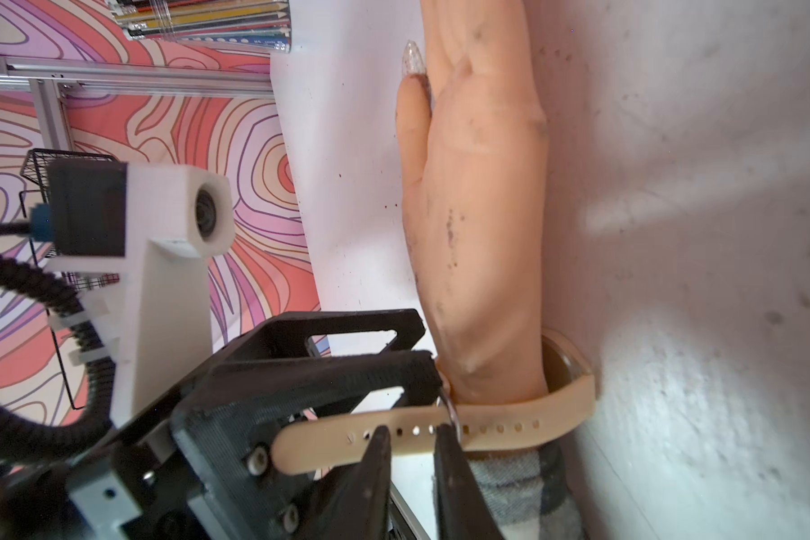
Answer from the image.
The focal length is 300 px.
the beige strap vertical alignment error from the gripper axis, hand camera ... 0.6 centimetres down
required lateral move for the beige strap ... left
